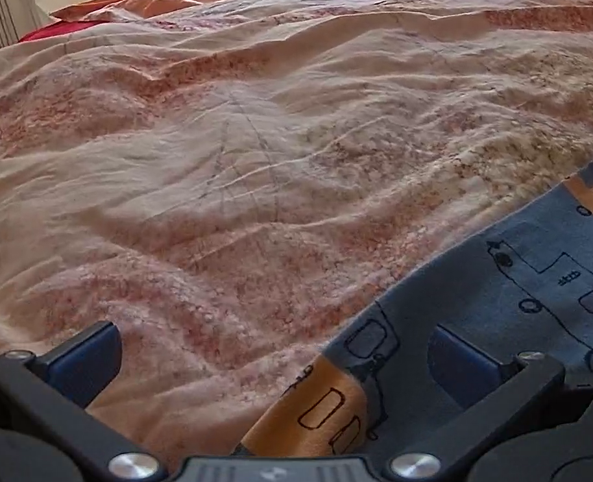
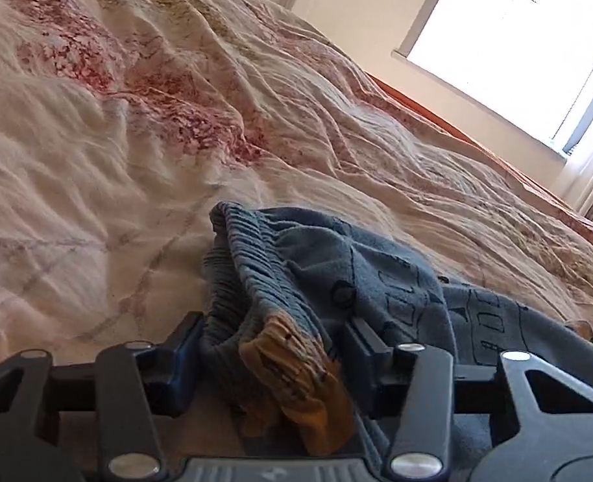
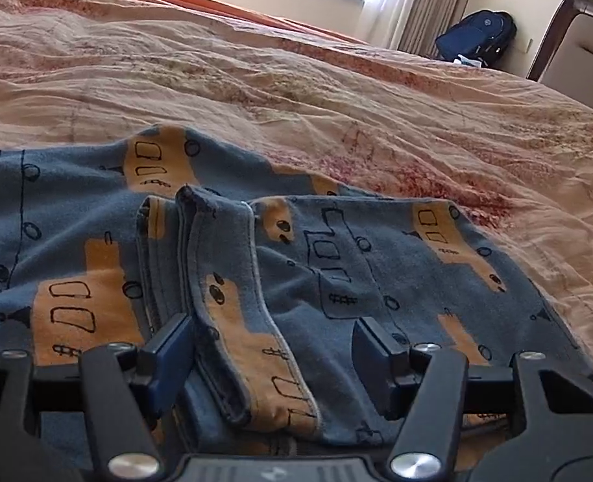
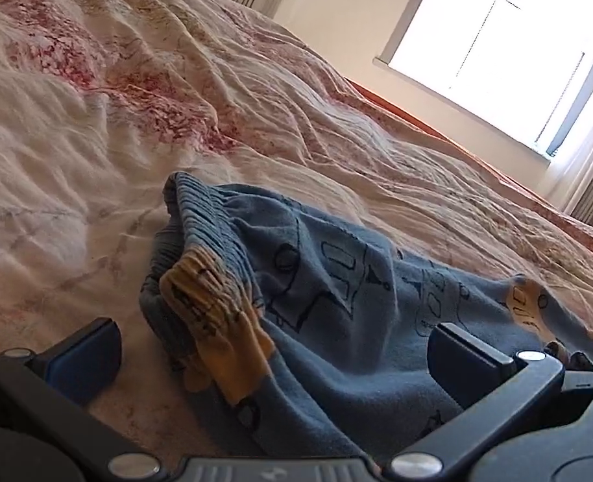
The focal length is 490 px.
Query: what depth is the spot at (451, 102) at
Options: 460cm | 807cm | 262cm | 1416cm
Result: 262cm
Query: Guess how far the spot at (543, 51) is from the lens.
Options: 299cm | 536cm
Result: 299cm
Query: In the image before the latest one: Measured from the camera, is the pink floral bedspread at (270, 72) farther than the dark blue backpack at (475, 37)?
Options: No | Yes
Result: No
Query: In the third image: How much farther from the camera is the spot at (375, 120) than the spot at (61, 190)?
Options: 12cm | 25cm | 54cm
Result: 25cm
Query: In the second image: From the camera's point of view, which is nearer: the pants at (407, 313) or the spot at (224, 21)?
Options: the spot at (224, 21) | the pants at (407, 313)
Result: the pants at (407, 313)
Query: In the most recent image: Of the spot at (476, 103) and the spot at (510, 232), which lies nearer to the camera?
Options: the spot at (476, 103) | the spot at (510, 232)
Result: the spot at (510, 232)
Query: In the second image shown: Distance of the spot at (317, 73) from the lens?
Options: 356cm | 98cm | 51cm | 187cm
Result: 51cm
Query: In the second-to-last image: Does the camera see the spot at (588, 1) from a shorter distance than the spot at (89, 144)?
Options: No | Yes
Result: No
